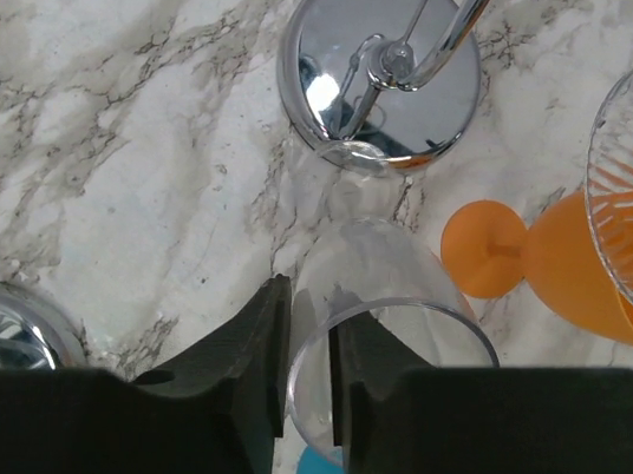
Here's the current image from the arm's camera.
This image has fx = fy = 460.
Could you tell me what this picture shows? A dark gripper is reaching around a clear stemmed glass on a marble-patterned surface, with an orange goblet to the right and a shiny metal base above.
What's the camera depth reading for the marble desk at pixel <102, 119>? Looks like 30.0 centimetres.
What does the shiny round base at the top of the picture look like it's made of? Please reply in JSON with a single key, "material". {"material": "polished metal"}
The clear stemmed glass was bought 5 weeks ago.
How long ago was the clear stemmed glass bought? 5 weeks ago
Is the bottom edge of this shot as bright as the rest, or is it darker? Much darker
